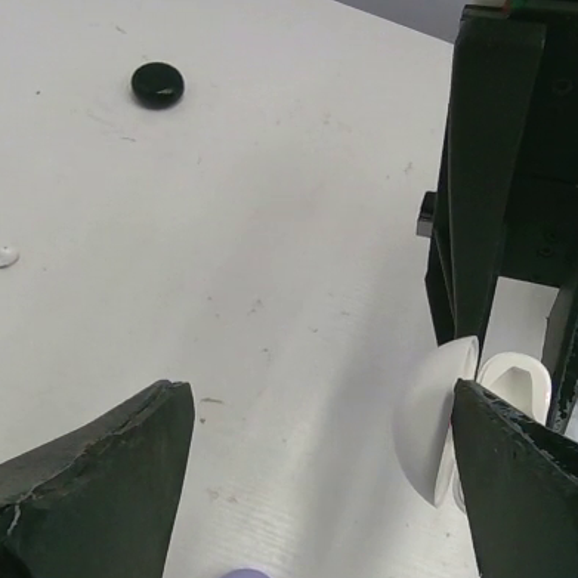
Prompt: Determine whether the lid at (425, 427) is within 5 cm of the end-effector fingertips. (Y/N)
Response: Y

